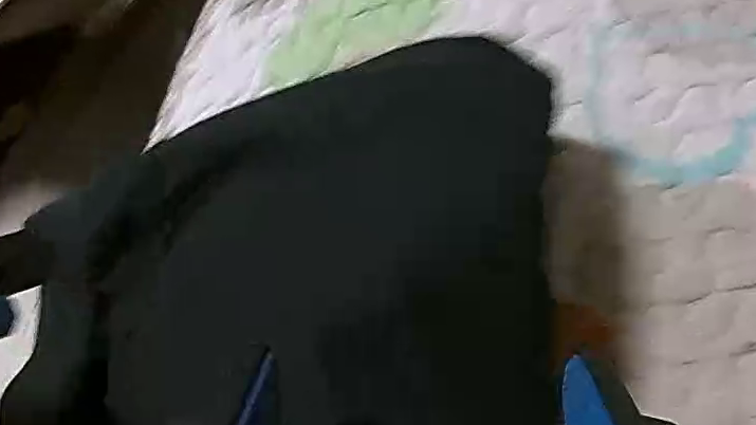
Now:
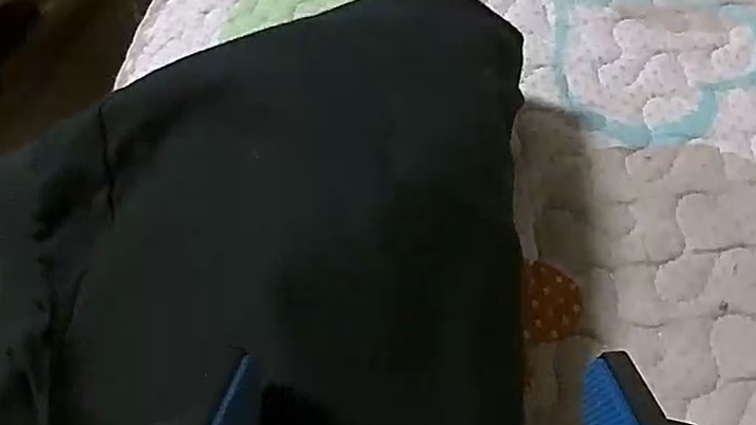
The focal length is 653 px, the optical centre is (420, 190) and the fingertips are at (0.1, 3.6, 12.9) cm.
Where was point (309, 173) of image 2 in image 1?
[354, 222]
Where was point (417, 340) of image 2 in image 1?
[455, 384]
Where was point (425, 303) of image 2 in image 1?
[463, 349]
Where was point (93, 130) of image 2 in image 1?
[148, 180]
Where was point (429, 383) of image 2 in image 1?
[467, 423]
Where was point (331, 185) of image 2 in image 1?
[375, 234]
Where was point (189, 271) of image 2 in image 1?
[242, 312]
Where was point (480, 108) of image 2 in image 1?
[511, 157]
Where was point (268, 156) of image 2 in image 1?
[314, 204]
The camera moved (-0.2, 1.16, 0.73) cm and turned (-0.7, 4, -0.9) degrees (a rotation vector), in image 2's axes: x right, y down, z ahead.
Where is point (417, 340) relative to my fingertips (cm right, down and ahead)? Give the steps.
Same point in image 1: (455, 384)
Lens distortion: too large to triangulate
Depth ≈ 14.4 cm
Right of the camera = (x - centre x) * depth / focal length = (417 - 420) * 14.4 / 653 = -0.1 cm
Down from the camera = (y - centre y) * depth / focal length = (340 - 190) * 14.4 / 653 = 3.3 cm
Offset = (right, down, depth) - fingertips = (-0.1, 3.3, 14.4) - (0.1, 3.6, 12.9) = (-0.2, -0.3, 1.5) cm
If I closed now, would that point be between the fingertips? maybe
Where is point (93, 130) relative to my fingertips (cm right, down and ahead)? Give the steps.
Same point in image 1: (148, 180)
Lens distortion: too large to triangulate
Depth ≈ 18.7 cm
Right of the camera ≈ -10.3 cm
Down from the camera ≈ -1.9 cm
Offset = (right, down, depth) - fingertips = (-10.3, -1.9, 18.7) - (0.1, 3.6, 12.9) = (-10.4, -5.5, 5.8) cm
If I closed now, would that point be between the fingertips? no
